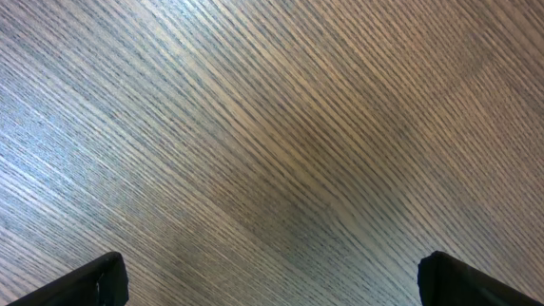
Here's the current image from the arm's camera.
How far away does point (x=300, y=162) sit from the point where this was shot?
0.135 metres
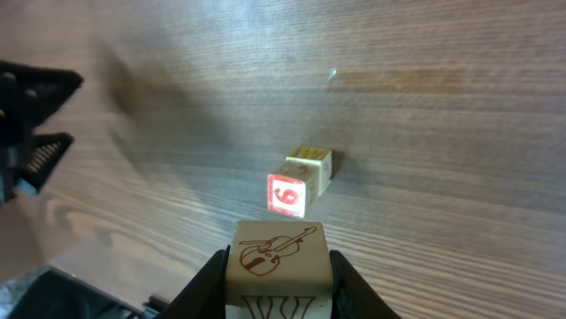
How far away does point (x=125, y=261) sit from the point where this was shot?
0.492 metres
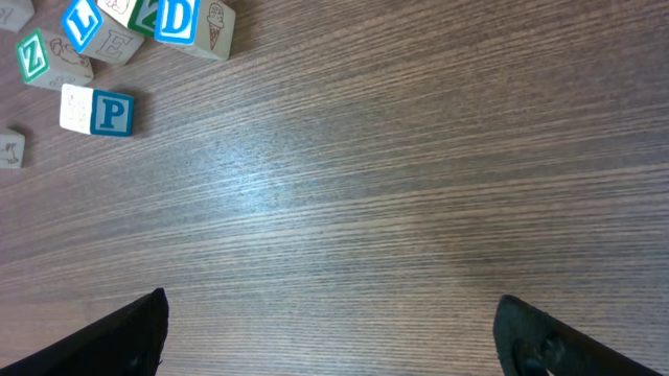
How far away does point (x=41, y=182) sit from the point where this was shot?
0.285 metres
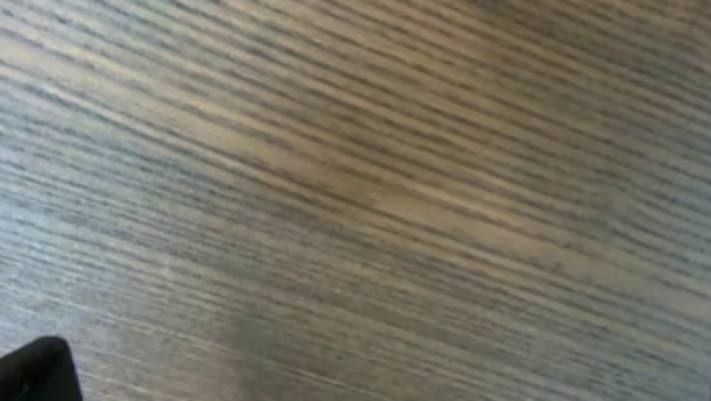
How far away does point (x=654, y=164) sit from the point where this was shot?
0.134 metres
